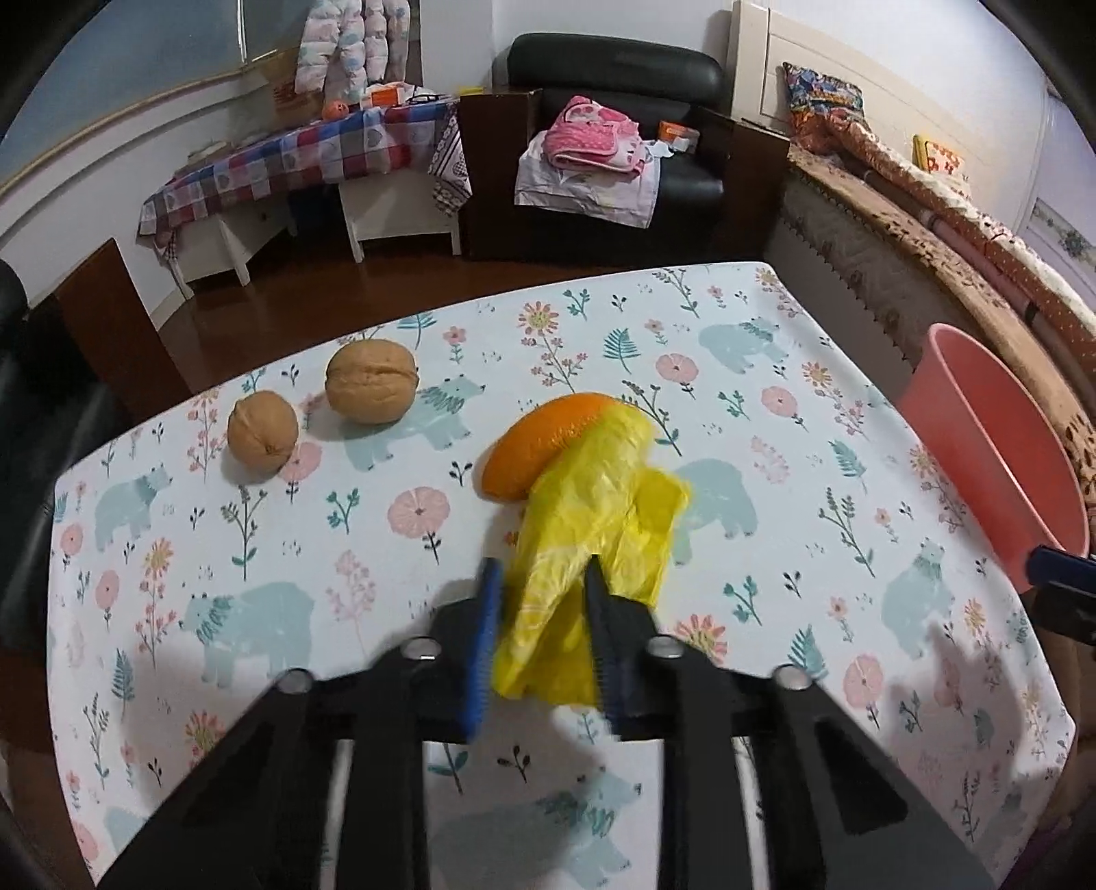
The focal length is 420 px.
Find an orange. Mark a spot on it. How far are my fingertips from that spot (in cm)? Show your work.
Where the fingertips would meet: pixel (543, 574), depth ~ 13.1 cm
Orange: pixel (542, 439), depth ~ 14.7 cm
Forward = object depth - fingertip depth = 14.7 - 13.1 = 1.6 cm
Right of the fingertips ~ -0.1 cm
Down from the fingertips ~ -4.4 cm
Distance = sqrt(forward**2 + right**2 + down**2) = sqrt(1.6**2 + (-0.1)**2 + (-4.4)**2) = 4.7 cm
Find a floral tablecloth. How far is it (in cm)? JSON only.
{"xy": [788, 452], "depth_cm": 17.3}
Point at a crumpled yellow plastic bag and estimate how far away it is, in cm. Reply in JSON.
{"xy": [590, 521], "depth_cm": 12.1}
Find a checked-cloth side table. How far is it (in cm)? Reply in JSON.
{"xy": [309, 158], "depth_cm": 85.0}
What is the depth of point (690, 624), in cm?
12.9
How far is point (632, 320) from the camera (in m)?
0.217
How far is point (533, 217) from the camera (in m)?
1.052
